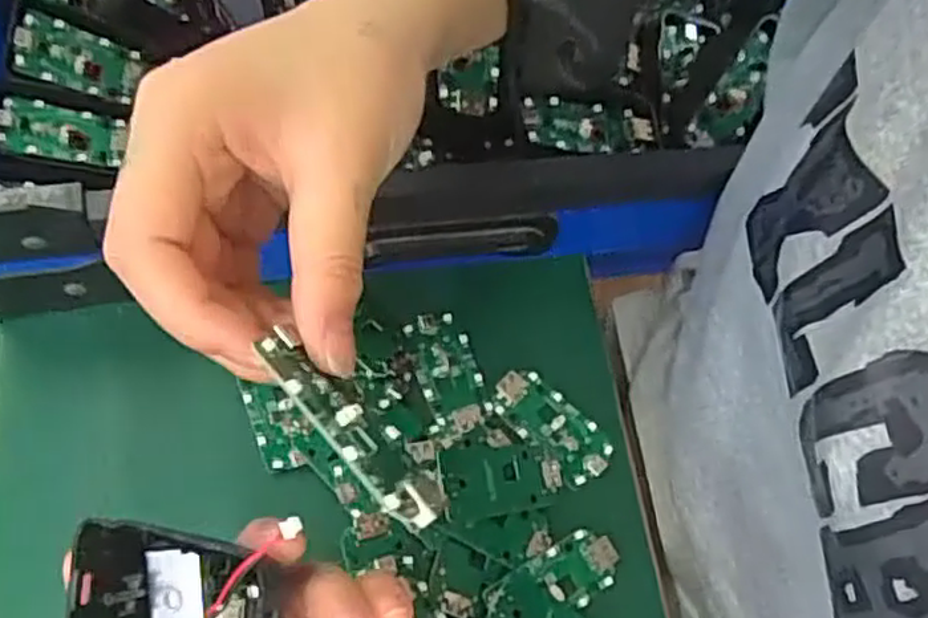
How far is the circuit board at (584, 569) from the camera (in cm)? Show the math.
Endpoints: (550, 592), (611, 540)
Physical span ≈ 3.7 cm
Apparent span = √((611 − 550)² + (592 − 540)²) = 80 px
Focal length ≈ 830 px
Depth = focal length × physical span ÷ apparent span = 830 × 3.7 ÷ 80 = 38.4 cm
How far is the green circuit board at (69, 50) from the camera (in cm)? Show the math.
Endpoints: (11, 29), (145, 74)
Physical span ≈ 7.1 cm
Apparent span = √((145 − 11)² + (74 − 29)²) = 141 px
Depth = focal length × physical span ÷ apparent span = 830 × 7.1 ÷ 141 = 41.8 cm
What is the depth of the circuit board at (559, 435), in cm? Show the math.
Endpoints: (502, 375), (602, 475)
Physical span ≈ 6.8 cm
Apparent span = √((602 − 502)² + (475 − 375)²) = 141 px
Depth = focal length × physical span ÷ apparent span = 830 × 6.8 ÷ 141 = 40.0 cm
